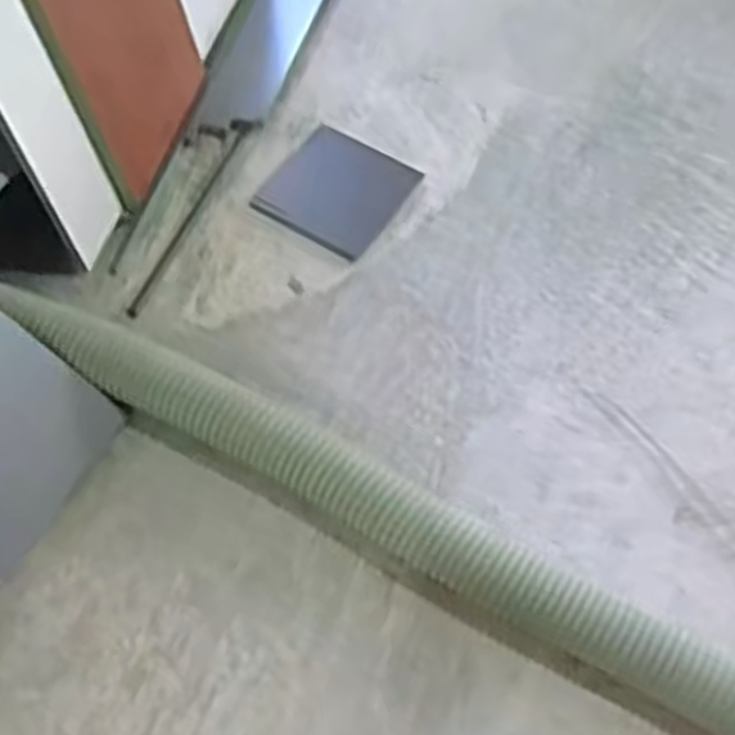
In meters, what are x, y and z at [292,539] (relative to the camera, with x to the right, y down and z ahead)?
(-0.110, 0.251, 1.420)

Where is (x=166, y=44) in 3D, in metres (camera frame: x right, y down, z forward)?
(-0.321, -0.514, 1.627)

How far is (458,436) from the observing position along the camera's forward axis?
4.927 ft

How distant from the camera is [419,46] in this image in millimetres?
1869

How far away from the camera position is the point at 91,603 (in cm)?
134.3

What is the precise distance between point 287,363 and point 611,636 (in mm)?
645

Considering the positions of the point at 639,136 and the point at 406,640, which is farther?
the point at 639,136

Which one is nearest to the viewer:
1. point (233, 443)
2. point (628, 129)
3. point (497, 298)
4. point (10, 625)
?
point (10, 625)

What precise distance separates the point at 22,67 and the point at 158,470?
0.585m

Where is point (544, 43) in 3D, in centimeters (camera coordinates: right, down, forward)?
(33.2, -60.5, 189.4)

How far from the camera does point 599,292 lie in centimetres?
163.6

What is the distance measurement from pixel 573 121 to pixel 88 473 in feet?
3.446

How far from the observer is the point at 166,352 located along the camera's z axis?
60.97 inches

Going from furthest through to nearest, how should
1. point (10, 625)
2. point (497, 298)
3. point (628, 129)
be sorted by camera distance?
point (628, 129) > point (497, 298) > point (10, 625)

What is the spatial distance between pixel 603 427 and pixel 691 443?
5.47 inches

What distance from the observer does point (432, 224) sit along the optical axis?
1.698 metres

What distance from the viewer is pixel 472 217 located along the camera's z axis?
1700 mm

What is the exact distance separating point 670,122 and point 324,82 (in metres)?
0.625

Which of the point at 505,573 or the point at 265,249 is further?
the point at 265,249

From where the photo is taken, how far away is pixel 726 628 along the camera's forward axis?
1351 mm

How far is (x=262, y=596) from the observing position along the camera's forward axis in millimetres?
1382

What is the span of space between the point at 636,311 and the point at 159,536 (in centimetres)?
84.2

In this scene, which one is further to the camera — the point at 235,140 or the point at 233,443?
the point at 235,140
